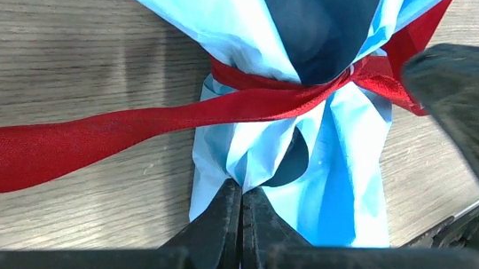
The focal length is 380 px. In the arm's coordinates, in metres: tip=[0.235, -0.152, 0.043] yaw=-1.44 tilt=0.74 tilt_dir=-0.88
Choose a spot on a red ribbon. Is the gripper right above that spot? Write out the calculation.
Red ribbon: at (2, 160)
Spot straight below the gripper: (194, 152)
Gap right in the image ≈ -0.071 m
Gap up in the image ≈ 0.028 m, ignoring height (the point only appears below the landing spot because of the viewpoint)
Image right, in the arm's axes = (cos(yaw), sin(yaw)) = (cos(-1.44), sin(-1.44)) = (0.130, -0.991)
Image up, in the arm's axes = (-sin(yaw), cos(yaw)) = (0.991, 0.130)
Move = gap right · image right + gap up · image up = -0.071 · (0.130, -0.991) + 0.028 · (0.991, 0.130) = (0.019, 0.074) m
New position = tip + move = (0.235, -0.152) + (0.019, 0.074) = (0.254, -0.078) m
Distance to move = √(0.019² + 0.074²) = 0.076 m
Lined up (within 0.02 m)? 0.076 ≥ 0.02, so no
